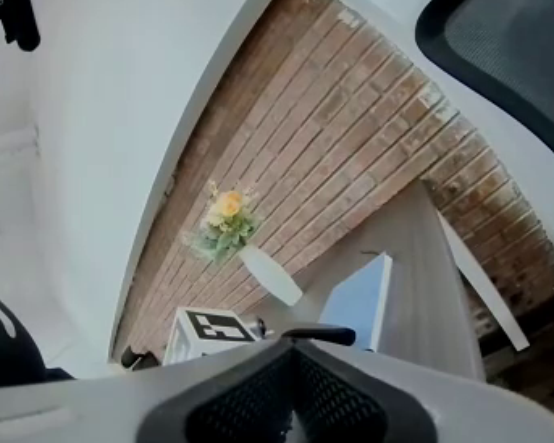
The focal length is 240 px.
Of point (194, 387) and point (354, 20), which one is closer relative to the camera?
point (194, 387)

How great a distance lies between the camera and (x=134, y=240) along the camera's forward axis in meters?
1.203

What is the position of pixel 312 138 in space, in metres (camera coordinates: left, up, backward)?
(-0.107, 0.257, -0.727)

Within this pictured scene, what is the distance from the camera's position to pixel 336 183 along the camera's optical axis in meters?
0.749

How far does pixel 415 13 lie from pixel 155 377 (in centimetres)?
60.2

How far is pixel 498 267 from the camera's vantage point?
1.986 ft

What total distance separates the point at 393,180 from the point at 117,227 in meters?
1.363

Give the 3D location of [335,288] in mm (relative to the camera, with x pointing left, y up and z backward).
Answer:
(-117, -137, -479)

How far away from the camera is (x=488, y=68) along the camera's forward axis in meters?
0.235

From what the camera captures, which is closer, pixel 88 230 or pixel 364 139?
pixel 364 139

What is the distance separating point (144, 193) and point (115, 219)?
387 mm

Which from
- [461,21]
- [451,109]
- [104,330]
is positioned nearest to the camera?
[461,21]

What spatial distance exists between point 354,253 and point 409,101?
43.3 centimetres

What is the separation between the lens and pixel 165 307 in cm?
165.2

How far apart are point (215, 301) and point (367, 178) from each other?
1.039 meters

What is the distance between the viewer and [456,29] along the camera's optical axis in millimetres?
245

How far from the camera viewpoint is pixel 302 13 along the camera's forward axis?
58.6 cm

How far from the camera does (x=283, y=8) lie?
1.970 feet

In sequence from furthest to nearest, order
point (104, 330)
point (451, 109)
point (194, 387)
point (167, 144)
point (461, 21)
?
1. point (104, 330)
2. point (167, 144)
3. point (451, 109)
4. point (461, 21)
5. point (194, 387)

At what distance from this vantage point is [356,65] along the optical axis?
0.589 metres

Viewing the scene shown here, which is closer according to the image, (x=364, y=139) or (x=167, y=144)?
(x=364, y=139)

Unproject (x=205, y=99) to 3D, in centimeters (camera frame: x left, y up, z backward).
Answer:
(24.4, 41.1, -77.0)

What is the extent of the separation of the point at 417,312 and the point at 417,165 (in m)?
0.517
